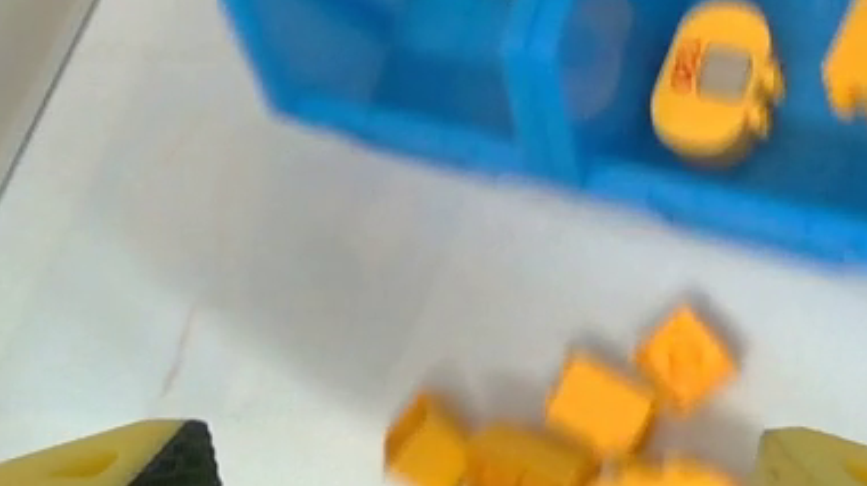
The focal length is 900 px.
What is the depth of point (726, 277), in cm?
36.9
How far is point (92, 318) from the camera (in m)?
0.521
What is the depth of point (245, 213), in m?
0.493
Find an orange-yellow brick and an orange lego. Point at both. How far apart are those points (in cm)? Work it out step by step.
Orange-yellow brick: pixel (423, 439), depth ≈ 37.7 cm
Orange lego: pixel (601, 407), depth ≈ 36.2 cm
Gap across the image ≈ 7.5 cm
Depth gap = 37.7 − 36.2 = 1.5 cm
Distance = √(gap across the image² + depth gap²) = √(7.5² + 1.5²) = 7.6 cm
